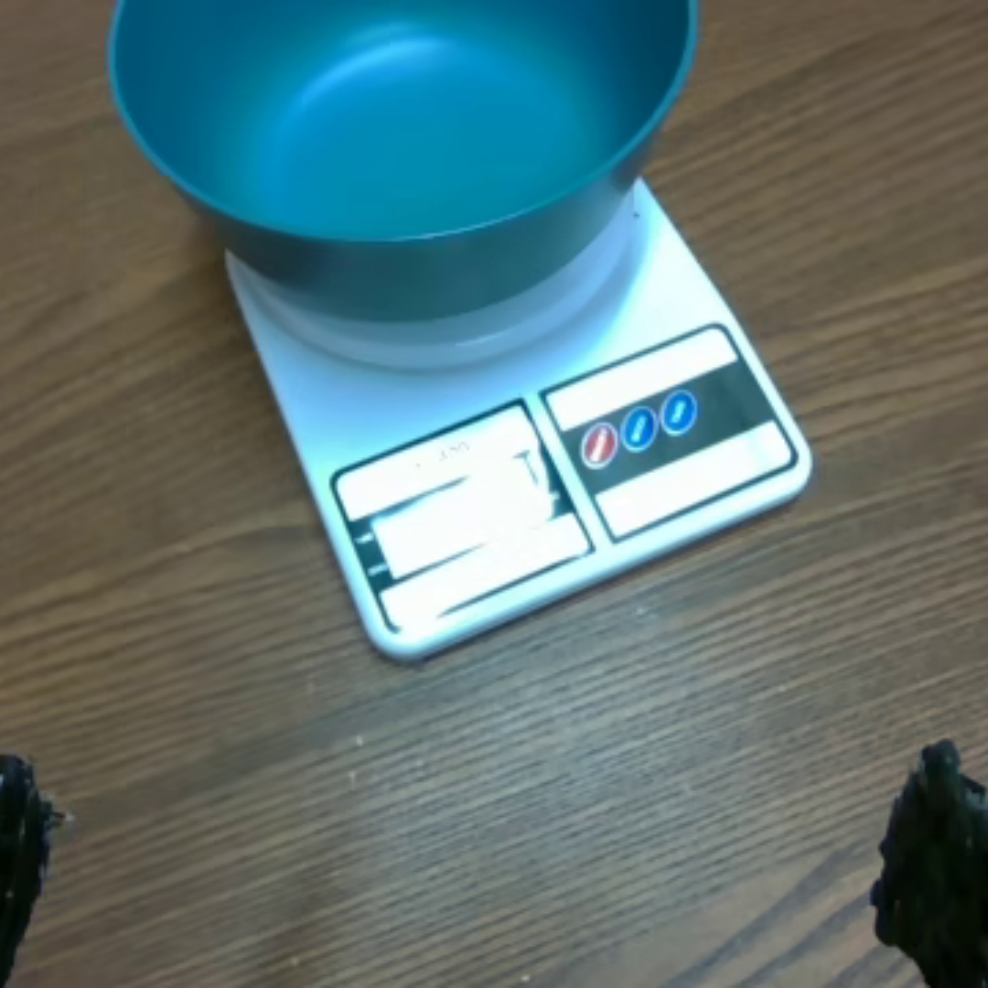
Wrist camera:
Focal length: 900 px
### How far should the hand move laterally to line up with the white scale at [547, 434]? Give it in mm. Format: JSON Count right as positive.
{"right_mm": 22}

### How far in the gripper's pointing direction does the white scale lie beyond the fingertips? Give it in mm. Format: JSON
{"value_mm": 196}

